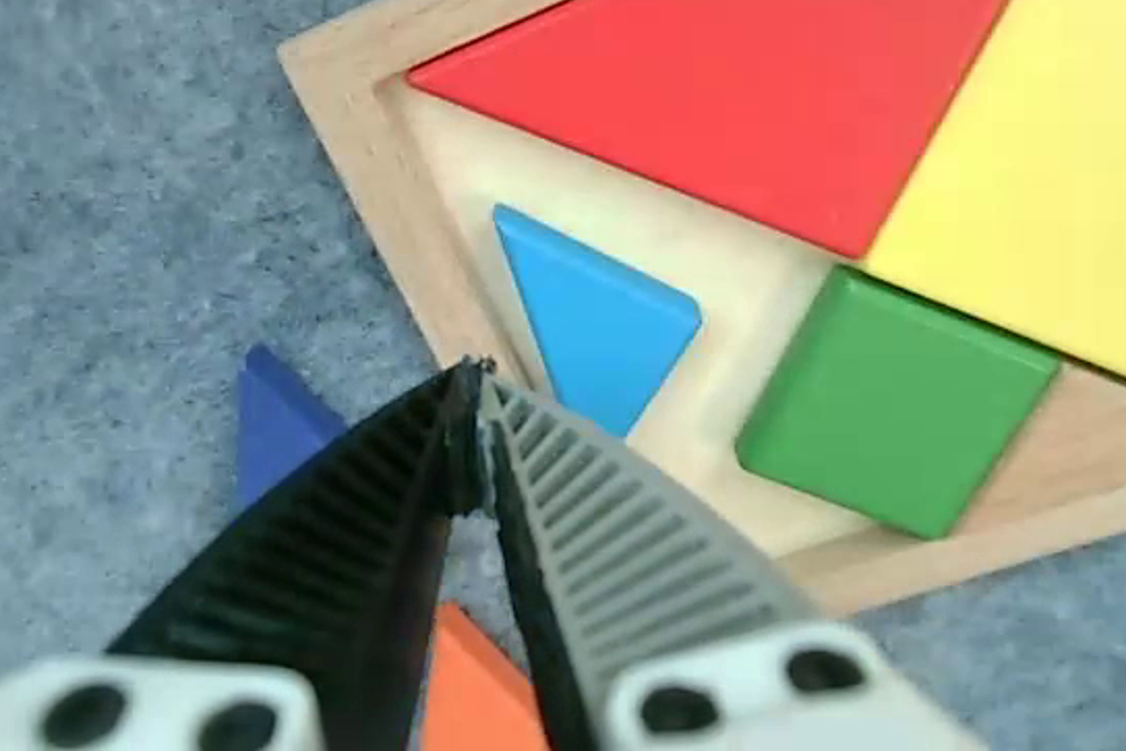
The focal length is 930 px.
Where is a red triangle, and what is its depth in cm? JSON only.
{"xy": [773, 69], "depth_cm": 12.3}
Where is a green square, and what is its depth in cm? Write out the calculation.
Position in the image: (893, 400)
Edge pixels: (780, 362), (1001, 451)
Apparent size = √((1001 - 780)² + (451 - 362)²) = 238 px
Actual size ≈ 3.6 cm
Depth = focal length · actual size / apparent size = 930 · 3.6 / 238 = 14.1 cm
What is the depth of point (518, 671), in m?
0.173
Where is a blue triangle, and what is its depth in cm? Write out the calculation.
Position in the image: (613, 327)
Edge pixels: (546, 368), (603, 255)
Apparent size = √((603 - 546)² + (368 - 255)²) = 127 px
Actual size ≈ 1.9 cm
Depth = focal length · actual size / apparent size = 930 · 1.9 / 127 = 13.9 cm
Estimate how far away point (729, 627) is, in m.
0.082
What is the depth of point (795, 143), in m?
0.127
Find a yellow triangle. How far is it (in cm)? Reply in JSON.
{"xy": [1040, 218], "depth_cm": 13.0}
